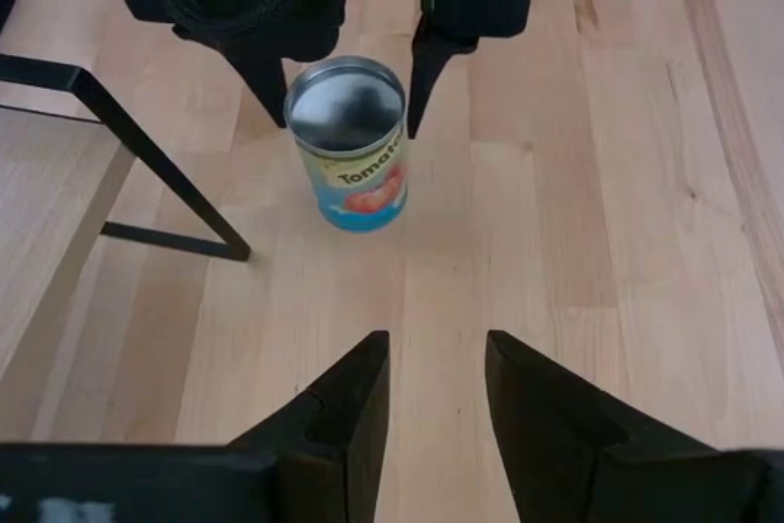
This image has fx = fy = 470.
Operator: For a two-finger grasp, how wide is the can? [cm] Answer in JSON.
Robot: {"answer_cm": 6.0}
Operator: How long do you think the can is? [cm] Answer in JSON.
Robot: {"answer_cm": 11.1}
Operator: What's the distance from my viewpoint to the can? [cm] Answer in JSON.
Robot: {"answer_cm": 26.2}
